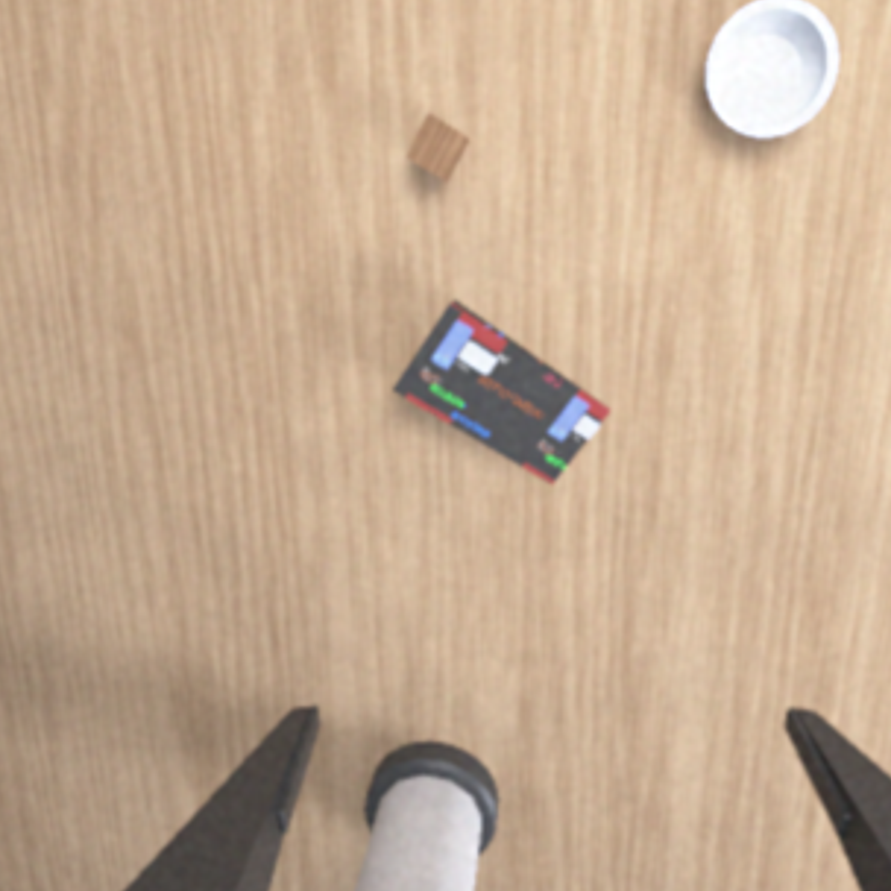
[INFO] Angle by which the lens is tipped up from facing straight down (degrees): 19
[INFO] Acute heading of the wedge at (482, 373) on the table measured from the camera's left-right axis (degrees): 34
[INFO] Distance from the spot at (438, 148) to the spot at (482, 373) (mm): 117
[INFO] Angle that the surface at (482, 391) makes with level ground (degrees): 13
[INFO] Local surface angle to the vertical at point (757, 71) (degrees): 90
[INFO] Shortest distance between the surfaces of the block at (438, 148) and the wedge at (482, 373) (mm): 61
